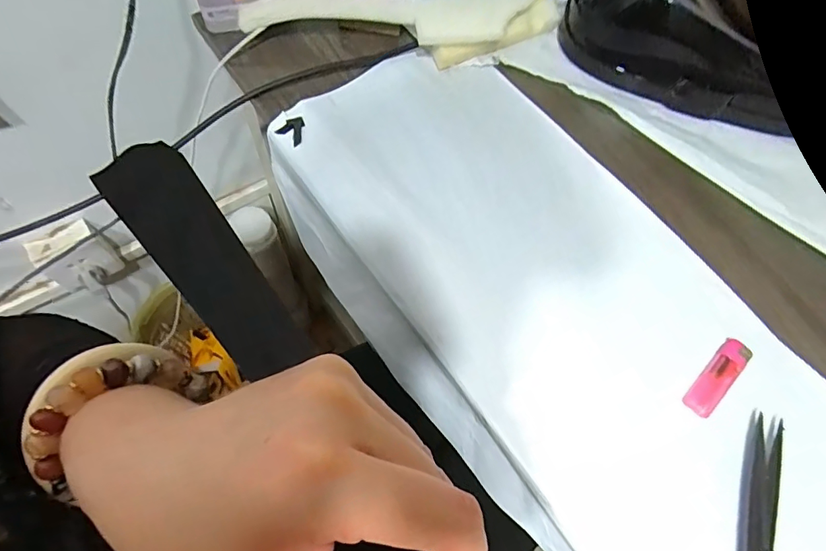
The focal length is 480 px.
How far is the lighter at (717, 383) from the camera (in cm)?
40.0
